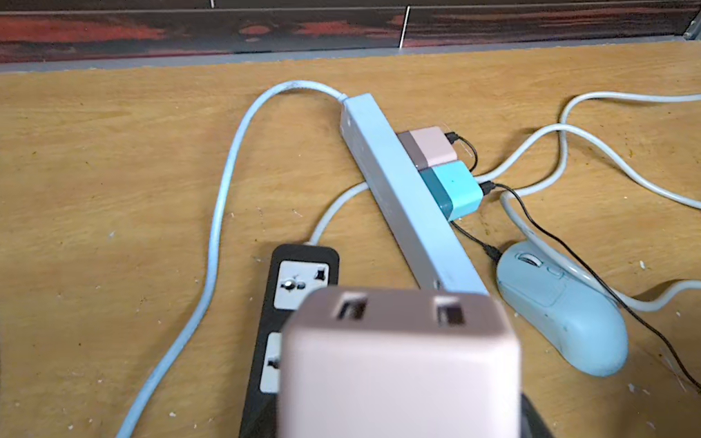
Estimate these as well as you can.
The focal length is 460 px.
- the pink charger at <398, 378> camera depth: 74 millimetres
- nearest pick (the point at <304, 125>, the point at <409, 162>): the point at <409, 162>
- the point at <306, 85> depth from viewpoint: 454 millimetres
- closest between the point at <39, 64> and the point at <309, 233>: the point at <309, 233>
